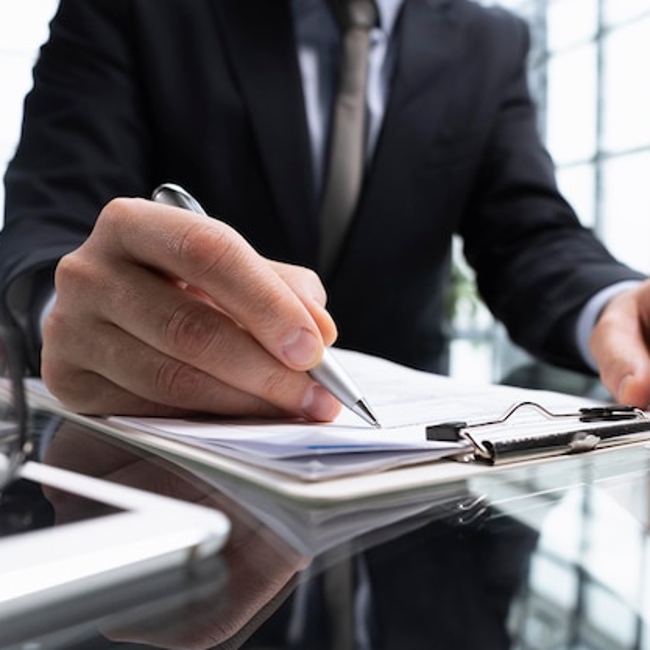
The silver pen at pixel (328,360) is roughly 0.4 inches across.
